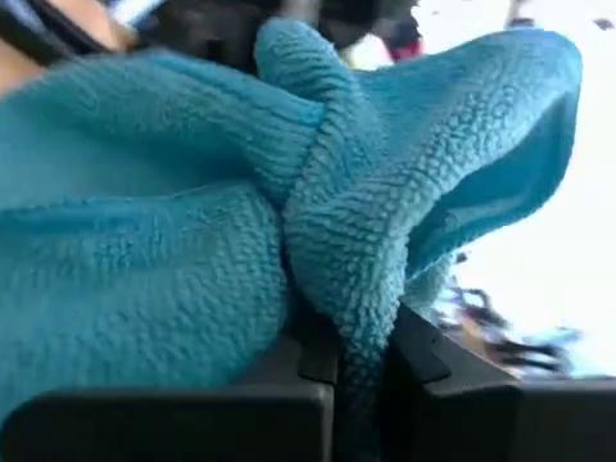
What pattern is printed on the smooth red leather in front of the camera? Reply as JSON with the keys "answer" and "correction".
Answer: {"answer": null, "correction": "There is no smooth red leather in front of the camera; the large item there is a plain blue-green, fuzzy fabric."}
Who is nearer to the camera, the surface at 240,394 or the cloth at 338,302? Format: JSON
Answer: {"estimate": "surface at 240,394"}
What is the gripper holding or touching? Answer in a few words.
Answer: a teal cloth
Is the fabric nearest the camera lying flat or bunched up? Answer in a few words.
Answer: bunched up and folded
